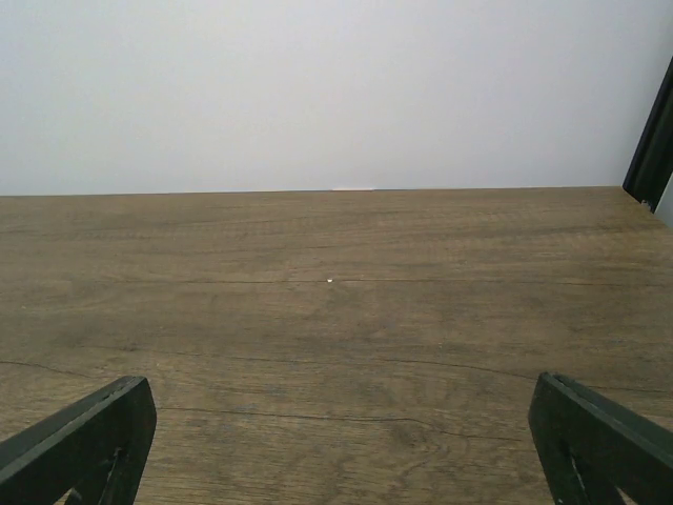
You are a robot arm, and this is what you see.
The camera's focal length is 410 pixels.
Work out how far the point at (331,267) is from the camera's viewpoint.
~0.343 m.
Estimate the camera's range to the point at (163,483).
~0.199 m.
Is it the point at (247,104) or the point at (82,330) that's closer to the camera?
The point at (82,330).
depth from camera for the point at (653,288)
~0.299 m.
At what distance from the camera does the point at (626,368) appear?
~0.242 m.
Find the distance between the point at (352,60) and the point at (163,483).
~0.395 m.
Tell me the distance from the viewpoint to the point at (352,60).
~0.420 m.
